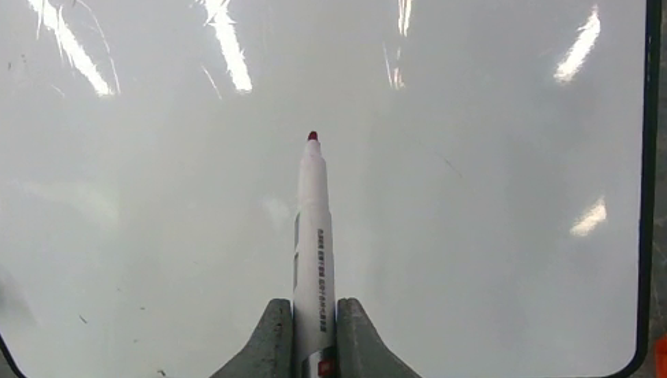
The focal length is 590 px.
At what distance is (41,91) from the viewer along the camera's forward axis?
1.078 ft

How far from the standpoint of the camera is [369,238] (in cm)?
32.4

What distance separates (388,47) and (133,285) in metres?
0.22

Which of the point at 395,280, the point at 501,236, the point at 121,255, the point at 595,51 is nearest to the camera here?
the point at 595,51

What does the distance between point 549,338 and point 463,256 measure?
0.225ft

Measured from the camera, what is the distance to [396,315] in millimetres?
342

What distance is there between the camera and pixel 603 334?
31.3cm

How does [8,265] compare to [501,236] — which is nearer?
[501,236]

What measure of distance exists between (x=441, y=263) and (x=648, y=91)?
12.8 cm

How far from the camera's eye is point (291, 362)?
10.4 cm

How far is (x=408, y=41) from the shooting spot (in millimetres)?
274

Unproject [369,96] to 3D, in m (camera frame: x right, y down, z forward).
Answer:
(0.017, -0.043, 0.285)

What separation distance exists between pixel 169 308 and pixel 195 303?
21 millimetres

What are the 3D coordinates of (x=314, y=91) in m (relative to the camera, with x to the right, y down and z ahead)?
(-0.009, -0.046, 0.288)

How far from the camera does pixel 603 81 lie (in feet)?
0.87

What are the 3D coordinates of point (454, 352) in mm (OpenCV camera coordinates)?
(71, 97, 343)

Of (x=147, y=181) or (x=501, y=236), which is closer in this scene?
(x=501, y=236)

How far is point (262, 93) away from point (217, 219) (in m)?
0.08

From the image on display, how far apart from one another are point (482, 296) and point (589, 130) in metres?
0.10

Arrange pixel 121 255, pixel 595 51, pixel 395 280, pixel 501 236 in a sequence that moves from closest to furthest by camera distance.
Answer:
pixel 595 51, pixel 501 236, pixel 395 280, pixel 121 255

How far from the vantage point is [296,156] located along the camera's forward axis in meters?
0.30

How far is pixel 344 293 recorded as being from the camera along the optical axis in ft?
1.11

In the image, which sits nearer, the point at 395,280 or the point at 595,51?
the point at 595,51
